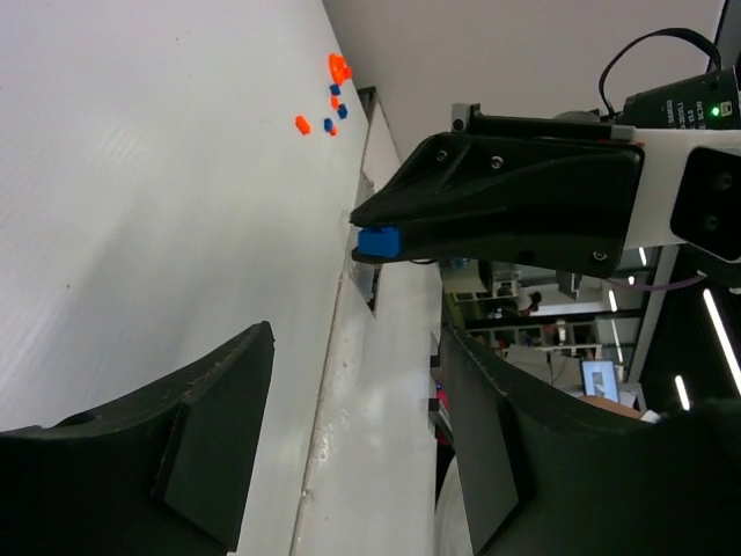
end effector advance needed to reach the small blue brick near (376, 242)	5.4 centimetres
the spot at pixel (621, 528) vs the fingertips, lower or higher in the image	lower
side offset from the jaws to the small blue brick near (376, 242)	right: 0.8 centimetres
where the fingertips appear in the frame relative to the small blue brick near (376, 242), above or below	below
